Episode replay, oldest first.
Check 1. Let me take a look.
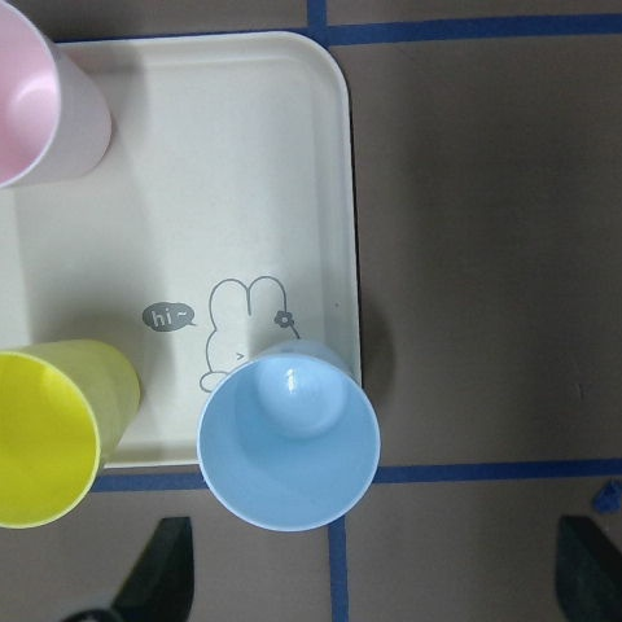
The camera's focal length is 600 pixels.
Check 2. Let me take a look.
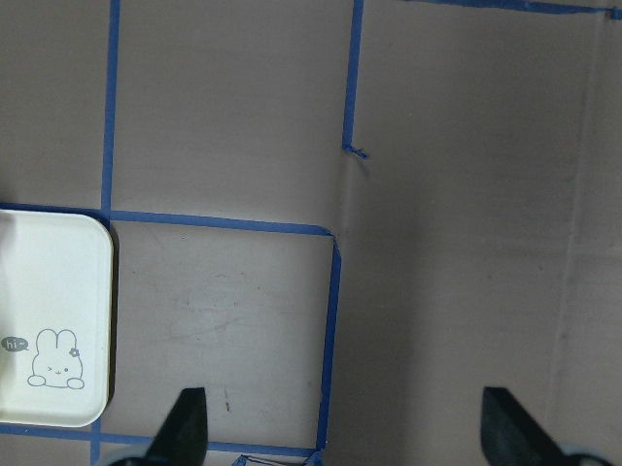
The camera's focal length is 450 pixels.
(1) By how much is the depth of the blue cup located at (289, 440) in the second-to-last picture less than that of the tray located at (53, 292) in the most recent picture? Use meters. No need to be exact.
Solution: 0.14 meters
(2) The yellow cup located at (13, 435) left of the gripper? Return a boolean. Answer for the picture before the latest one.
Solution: true
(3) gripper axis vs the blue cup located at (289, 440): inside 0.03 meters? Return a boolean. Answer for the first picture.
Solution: false
